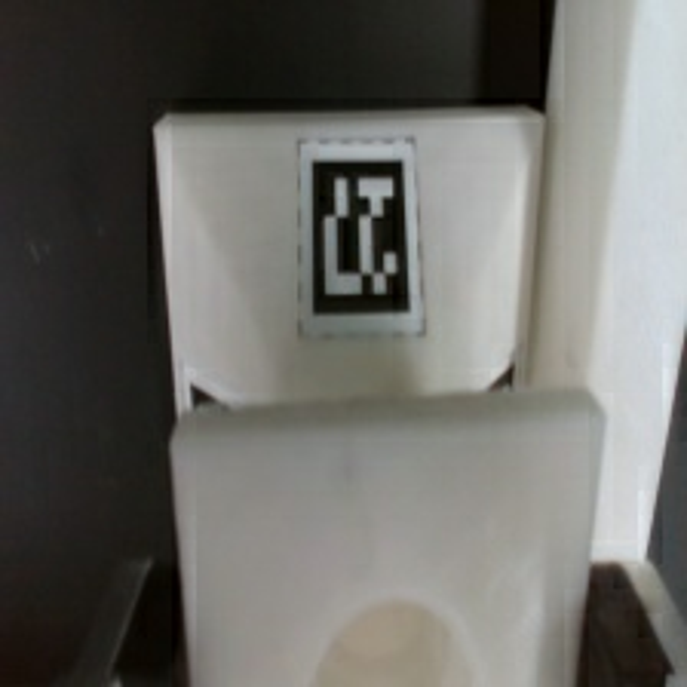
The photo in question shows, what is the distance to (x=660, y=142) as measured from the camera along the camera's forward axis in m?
0.093

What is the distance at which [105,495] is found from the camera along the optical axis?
0.424ft

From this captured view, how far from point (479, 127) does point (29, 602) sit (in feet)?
0.451

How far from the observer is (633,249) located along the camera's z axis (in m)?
0.097

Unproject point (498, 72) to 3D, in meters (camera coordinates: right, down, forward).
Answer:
(0.036, -0.036, 0.118)

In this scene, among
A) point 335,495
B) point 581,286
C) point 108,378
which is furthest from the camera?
point 108,378

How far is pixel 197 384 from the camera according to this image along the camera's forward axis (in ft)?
0.361

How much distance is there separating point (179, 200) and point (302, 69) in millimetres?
33

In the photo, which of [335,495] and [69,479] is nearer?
[335,495]

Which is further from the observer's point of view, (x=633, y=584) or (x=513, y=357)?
(x=513, y=357)

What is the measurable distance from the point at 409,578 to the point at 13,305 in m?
0.101

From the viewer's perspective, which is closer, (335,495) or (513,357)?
(335,495)

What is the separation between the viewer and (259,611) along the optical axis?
8.1 centimetres

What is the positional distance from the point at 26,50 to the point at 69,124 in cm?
1.2

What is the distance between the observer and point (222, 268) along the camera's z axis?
10.7cm

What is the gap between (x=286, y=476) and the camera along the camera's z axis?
78 mm

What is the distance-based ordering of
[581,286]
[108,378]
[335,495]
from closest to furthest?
[335,495], [581,286], [108,378]

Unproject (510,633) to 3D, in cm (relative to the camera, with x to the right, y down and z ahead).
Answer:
(2.8, 2.9, 8.5)

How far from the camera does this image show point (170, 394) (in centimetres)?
12.5

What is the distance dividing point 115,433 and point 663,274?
0.129m

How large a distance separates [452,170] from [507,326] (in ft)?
0.082

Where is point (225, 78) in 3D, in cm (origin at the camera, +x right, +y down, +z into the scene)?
(-2.8, -3.4, 11.2)

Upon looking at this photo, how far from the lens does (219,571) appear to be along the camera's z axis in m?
0.080
